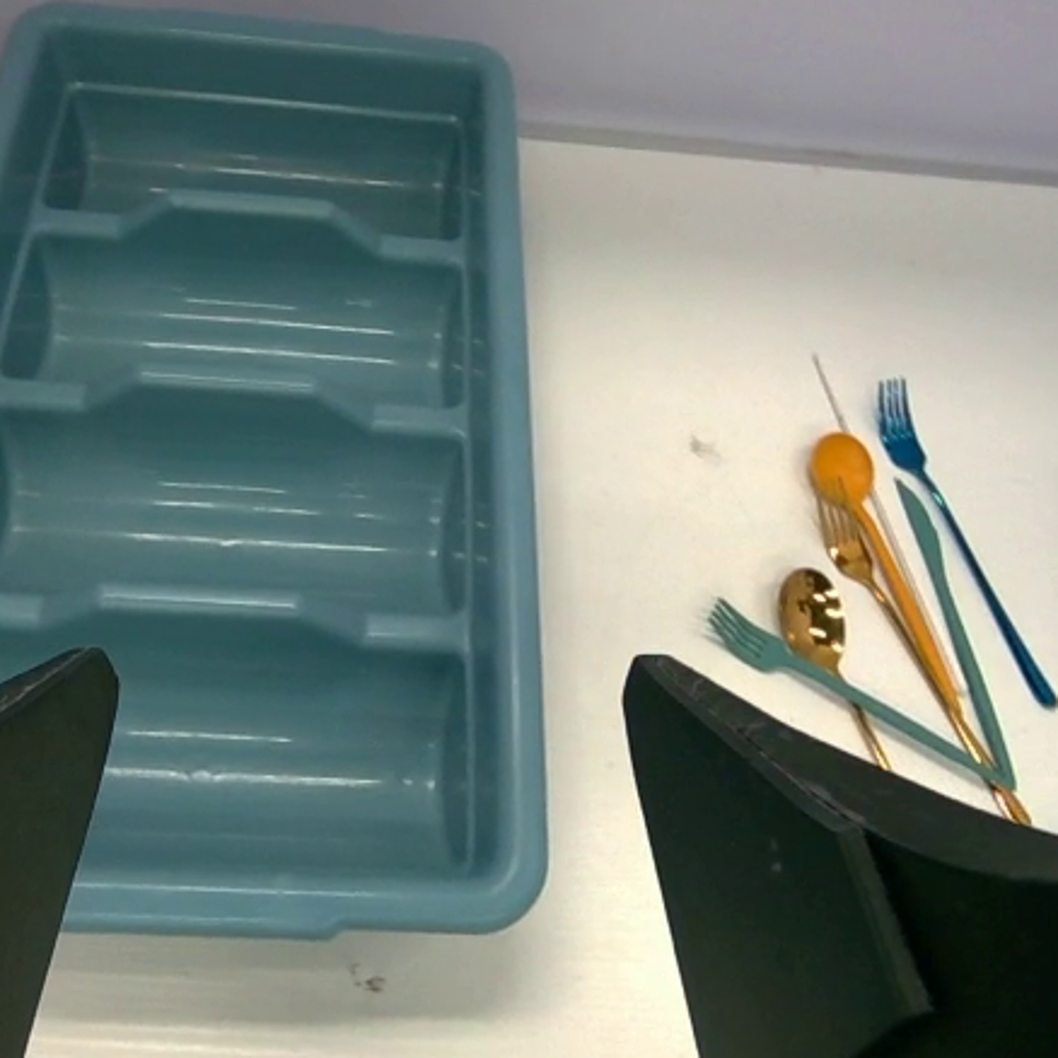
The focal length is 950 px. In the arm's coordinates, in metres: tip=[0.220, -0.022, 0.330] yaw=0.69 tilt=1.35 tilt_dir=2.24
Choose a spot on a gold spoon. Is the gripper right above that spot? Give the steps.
Gold spoon: pixel (812, 621)
Going straight down, the gripper lands at: (334, 882)
Gap right in the image ~ 0.254 m
Gap up in the image ~ 0.147 m
Image right, in the arm's axes = (cos(yaw), sin(yaw)) = (cos(0.69), sin(0.69)) = (0.771, 0.637)
Image up, in the arm's axes = (-sin(yaw), cos(yaw)) = (-0.637, 0.771)
Move = gap right * image right + gap up * image up = 0.254 * (0.771, 0.637) + 0.147 * (-0.637, 0.771) = (0.102, 0.275) m
Goal = tip + move = (0.220, -0.022) + (0.102, 0.275) = (0.322, 0.253) m
Distance to move = sqrt(0.102**2 + 0.275**2) = 0.293 m
Lined up (within 0.02 m)? 0.293 >= 0.02, so no
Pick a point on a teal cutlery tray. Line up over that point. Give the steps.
Teal cutlery tray: pixel (206, 433)
Going straight down, the gripper lands at: (334, 882)
Gap right in the image ~ -0.073 m
Gap up in the image ~ 0.229 m
Image right, in the arm's axes = (cos(yaw), sin(yaw)) = (cos(0.69), sin(0.69)) = (0.771, 0.637)
Image up, in the arm's axes = (-sin(yaw), cos(yaw)) = (-0.637, 0.771)
Move = gap right * image right + gap up * image up = -0.073 * (0.771, 0.637) + 0.229 * (-0.637, 0.771) = (-0.202, 0.130) m
Goal = tip + move = (0.220, -0.022) + (-0.202, 0.130) = (0.018, 0.108) m
Distance to move = sqrt((-0.202)**2 + 0.130**2) = 0.240 m
Lined up already (within 0.02 m)? 0.240 >= 0.02, so no
